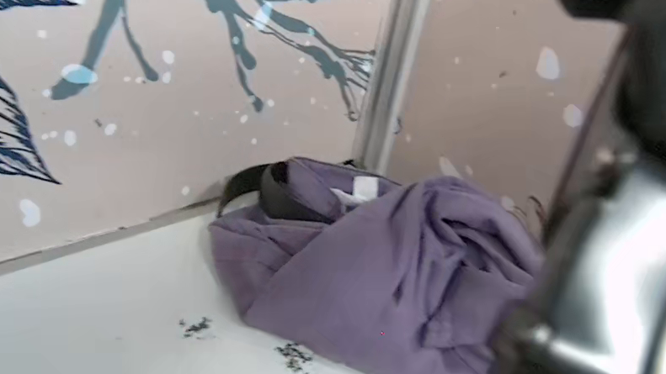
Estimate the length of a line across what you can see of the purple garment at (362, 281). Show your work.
Physical size: about 18.2 cm
Edge pixels: (334, 361), (397, 184)
Apparent size = sqrt((397 - 334)^2 + (361 - 184)^2) = 188 px
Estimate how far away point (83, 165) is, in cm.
56.7
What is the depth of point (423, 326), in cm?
51.2
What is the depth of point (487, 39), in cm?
69.7
